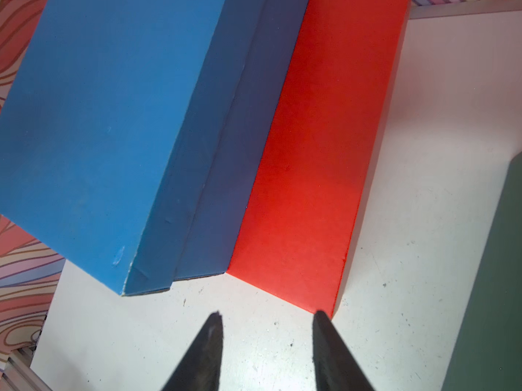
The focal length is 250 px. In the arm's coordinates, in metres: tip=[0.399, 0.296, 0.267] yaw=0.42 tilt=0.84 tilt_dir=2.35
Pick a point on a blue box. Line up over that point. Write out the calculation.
Blue box: at (157, 58)
Where the gripper would land: (327, 294)
Error right in the picture ~ -0.098 m
Error up in the picture ~ 0.161 m
Picture right, in the arm's axes = (cos(yaw), sin(yaw)) = (cos(0.42), sin(0.42)) = (0.913, 0.408)
Picture up, in the arm's axes = (-sin(yaw), cos(yaw)) = (-0.408, 0.913)
Move = error right * picture right + error up * picture up = -0.098 * (0.913, 0.408) + 0.161 * (-0.408, 0.913) = (-0.155, 0.107) m
Target = tip + move = (0.399, 0.296) + (-0.155, 0.107) = (0.244, 0.403) m
Length of the move = sqrt((-0.155)**2 + 0.107**2) = 0.188 m
Lined up before moving (within 0.02 m)? 0.188 >= 0.02, so no
